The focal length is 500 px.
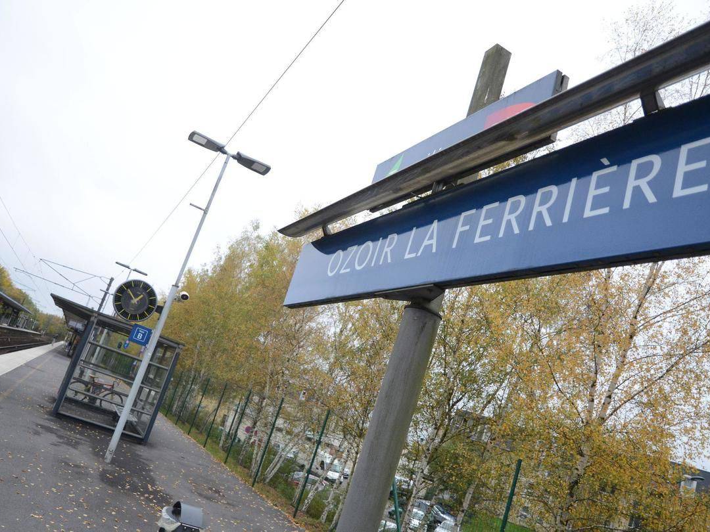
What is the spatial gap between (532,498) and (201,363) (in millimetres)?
23980

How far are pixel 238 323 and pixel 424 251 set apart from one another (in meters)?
23.5

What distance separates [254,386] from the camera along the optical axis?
24.1 meters

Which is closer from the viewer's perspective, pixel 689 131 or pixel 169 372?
pixel 689 131

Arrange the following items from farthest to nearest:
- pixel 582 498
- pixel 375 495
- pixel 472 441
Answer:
pixel 472 441 > pixel 582 498 > pixel 375 495

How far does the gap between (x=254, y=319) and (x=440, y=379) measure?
10712mm

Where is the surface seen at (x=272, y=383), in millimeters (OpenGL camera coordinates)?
(-3400, -4857, -20496)

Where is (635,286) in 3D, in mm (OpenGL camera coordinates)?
(6851, -489, -12306)

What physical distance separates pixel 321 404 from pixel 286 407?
3532 mm

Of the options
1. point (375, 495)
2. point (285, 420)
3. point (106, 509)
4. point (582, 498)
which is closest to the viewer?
point (375, 495)

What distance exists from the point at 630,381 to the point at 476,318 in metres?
3.98

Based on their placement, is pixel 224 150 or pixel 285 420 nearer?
pixel 224 150

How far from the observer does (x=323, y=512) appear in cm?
1711

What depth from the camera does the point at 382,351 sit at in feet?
49.6

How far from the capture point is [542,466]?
12.0 m

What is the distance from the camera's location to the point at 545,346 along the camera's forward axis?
14.0 meters

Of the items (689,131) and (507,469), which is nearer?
(689,131)

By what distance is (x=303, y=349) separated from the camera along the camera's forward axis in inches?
768

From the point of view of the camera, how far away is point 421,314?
209 cm

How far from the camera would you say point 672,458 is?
10.7 m

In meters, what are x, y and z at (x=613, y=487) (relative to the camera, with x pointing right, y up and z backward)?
(5.90, -5.07, -11.50)

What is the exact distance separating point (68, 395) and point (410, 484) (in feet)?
39.0

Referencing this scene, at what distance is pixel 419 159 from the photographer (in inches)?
103
